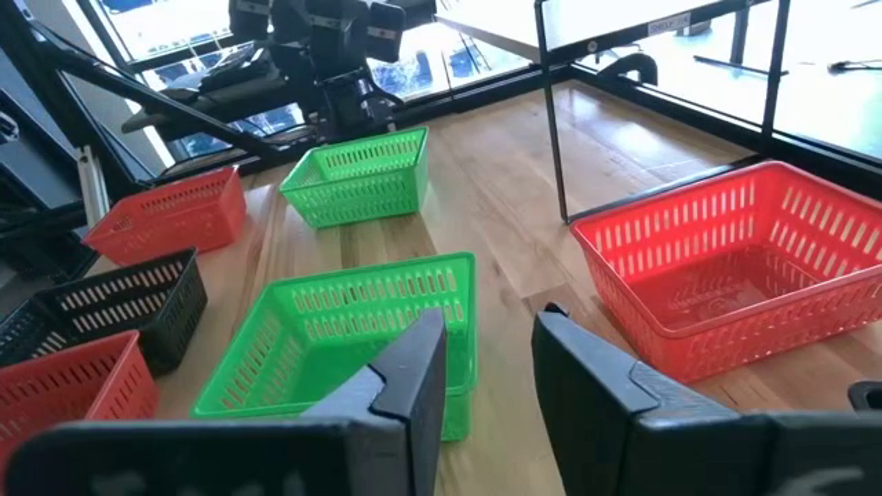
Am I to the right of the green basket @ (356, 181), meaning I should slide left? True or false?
true

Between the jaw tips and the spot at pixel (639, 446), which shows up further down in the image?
the spot at pixel (639, 446)

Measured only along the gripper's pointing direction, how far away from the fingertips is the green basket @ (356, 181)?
35.1cm

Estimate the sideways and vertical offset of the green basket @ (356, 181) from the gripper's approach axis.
left: 10.6cm and down: 4.0cm

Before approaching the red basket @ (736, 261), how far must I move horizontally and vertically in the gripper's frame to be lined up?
right: 18.9cm and down: 6.2cm

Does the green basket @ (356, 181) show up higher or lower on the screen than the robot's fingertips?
higher

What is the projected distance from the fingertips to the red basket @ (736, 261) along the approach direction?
19.1cm

